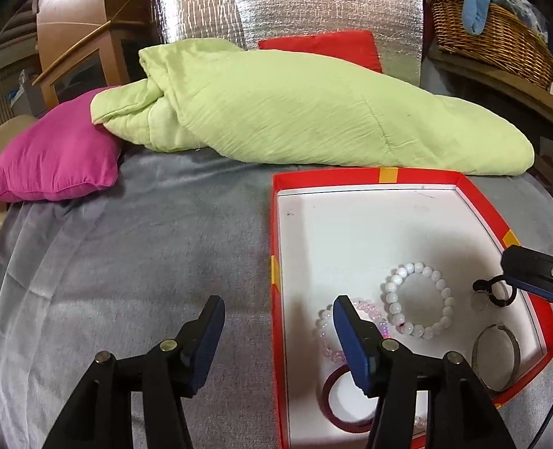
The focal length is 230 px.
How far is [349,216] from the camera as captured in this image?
0.235 metres

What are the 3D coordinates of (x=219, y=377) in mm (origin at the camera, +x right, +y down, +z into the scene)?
(-42, 110, 138)

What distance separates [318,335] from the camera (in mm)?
152

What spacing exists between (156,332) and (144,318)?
21mm

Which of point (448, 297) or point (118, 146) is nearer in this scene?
point (448, 297)

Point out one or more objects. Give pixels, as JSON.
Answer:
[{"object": "white bead bracelet", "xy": [417, 299]}, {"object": "wicker basket", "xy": [494, 44]}, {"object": "magenta pillow", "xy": [53, 162]}, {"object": "pink bead bracelet", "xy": [328, 329]}, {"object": "metal bangle", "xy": [497, 355]}, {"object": "dark red bangle", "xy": [347, 402]}]

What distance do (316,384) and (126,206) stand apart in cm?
37.2

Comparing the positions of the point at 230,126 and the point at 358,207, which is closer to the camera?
the point at 358,207

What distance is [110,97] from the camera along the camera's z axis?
27.1cm

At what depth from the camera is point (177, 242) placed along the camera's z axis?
245 mm

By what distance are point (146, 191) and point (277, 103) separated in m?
0.260

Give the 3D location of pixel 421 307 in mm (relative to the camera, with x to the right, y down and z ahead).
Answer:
(116, 64, 151)

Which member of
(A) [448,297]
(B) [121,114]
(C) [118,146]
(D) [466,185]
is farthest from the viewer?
(C) [118,146]

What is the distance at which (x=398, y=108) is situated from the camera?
27.0 centimetres

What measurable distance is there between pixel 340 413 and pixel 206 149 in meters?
0.376

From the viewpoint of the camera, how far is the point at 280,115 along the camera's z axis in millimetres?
276

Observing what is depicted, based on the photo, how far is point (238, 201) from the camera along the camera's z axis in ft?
0.933

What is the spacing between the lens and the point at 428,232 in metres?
0.208
